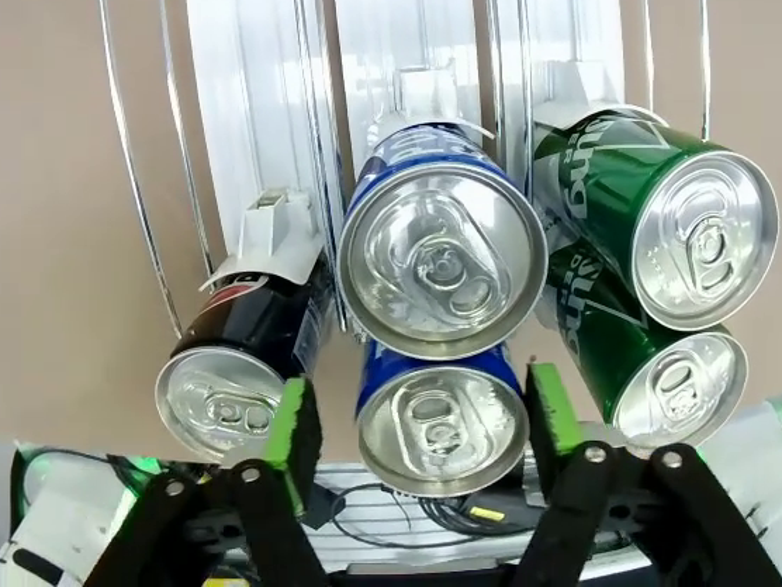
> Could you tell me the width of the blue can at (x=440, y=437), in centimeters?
5.0 cm, roughly.
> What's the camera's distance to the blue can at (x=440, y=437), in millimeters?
144 mm.
